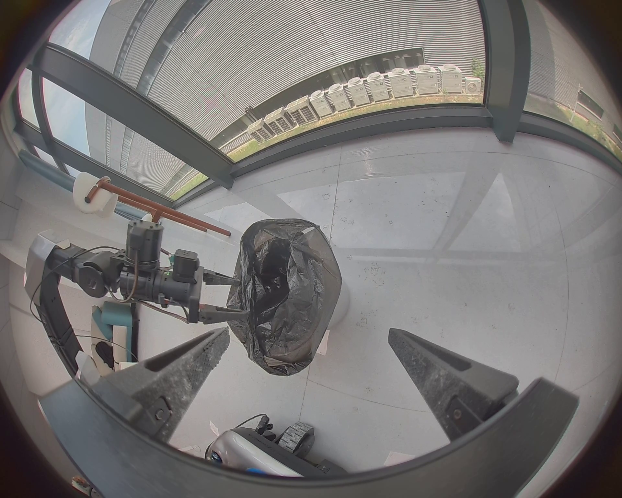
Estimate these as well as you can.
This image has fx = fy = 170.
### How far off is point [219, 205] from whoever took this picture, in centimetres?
105.8 centimetres

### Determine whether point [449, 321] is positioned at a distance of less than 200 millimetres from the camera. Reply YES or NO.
NO

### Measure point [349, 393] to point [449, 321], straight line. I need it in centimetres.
33.9 centimetres

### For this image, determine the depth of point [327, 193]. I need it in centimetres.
61.8 centimetres

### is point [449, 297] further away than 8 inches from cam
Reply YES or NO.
YES

